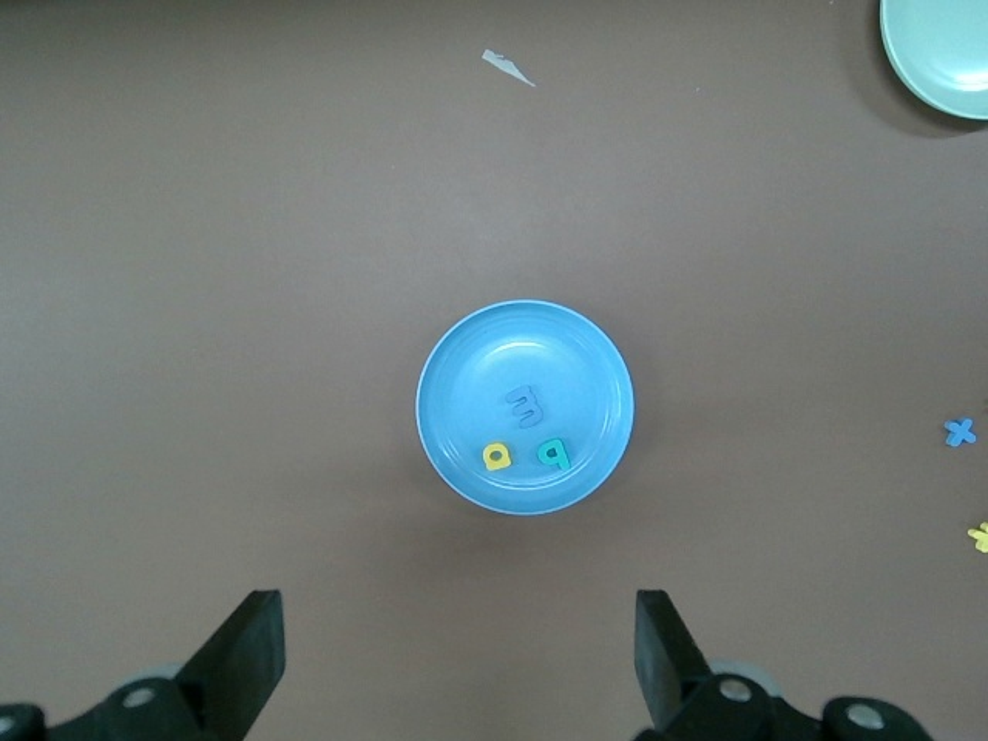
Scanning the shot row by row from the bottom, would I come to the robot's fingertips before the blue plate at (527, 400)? Yes.
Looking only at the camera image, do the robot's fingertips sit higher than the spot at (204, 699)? Yes.
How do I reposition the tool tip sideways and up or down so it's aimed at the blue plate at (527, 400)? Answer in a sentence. In the wrist camera view, aligning the jaws with the blue plate at (527, 400) takes a move of 3.6 cm to the right and 0.5 cm up.
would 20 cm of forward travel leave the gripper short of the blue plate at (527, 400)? yes
